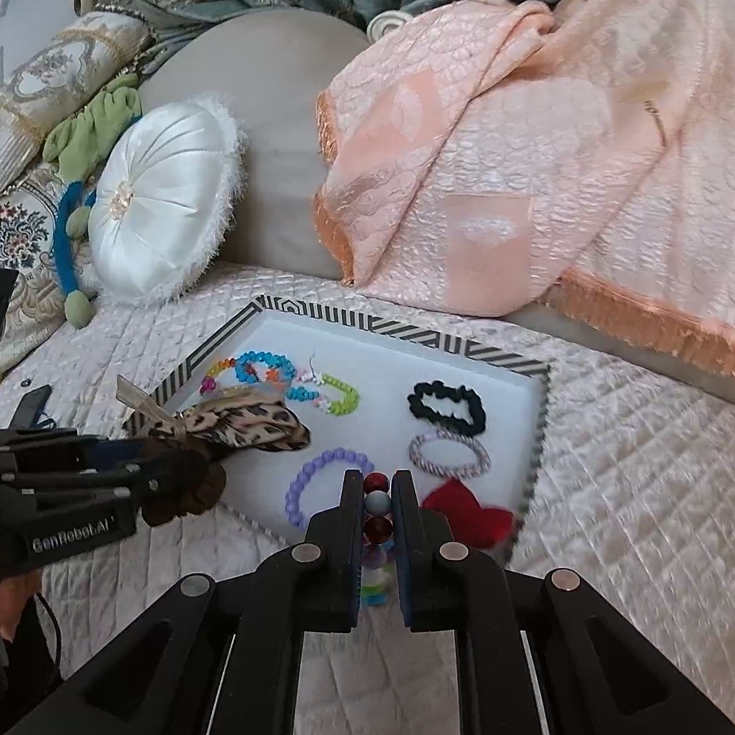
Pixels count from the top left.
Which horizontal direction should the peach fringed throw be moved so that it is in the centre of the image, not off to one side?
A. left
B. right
A. left

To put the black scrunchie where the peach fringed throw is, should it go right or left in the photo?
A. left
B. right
B. right

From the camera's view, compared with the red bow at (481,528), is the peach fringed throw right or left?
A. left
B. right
B. right

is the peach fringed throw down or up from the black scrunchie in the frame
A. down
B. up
B. up

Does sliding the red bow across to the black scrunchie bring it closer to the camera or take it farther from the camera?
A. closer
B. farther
B. farther

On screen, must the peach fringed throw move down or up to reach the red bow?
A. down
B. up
A. down

